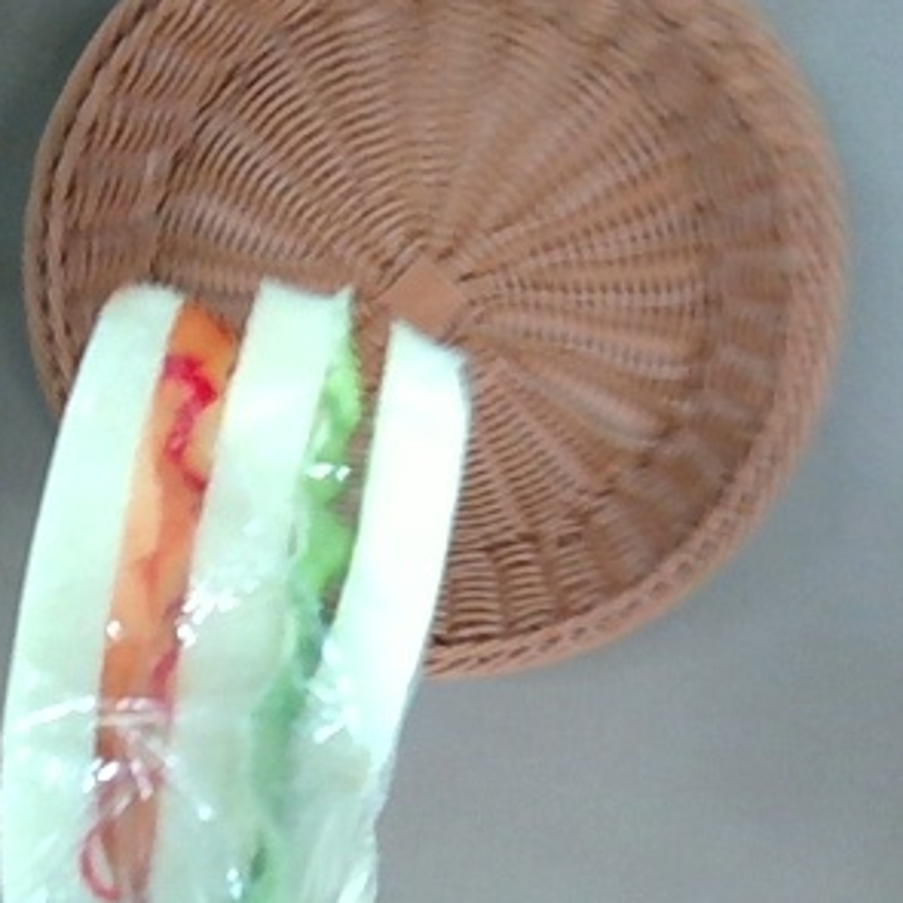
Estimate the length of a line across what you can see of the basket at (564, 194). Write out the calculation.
Actual size ≈ 28.6 cm
Opposite edges: (120, 3), (792, 468)
Size in pixels = sqrt((792 - 120)^2 + (468 - 3)^2) = 817 px
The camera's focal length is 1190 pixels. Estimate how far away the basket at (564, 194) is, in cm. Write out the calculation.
Distance = focal length * actual size / size in pixels = 1190 * 28.6 / 817 = 41.7 cm
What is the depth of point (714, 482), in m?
0.45
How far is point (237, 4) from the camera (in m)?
0.41
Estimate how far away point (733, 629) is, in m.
0.52
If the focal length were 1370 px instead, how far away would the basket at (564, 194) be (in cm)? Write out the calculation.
Distance = focal length * actual size / size in pixels = 1370 * 28.6 / 817 = 48.0 cm
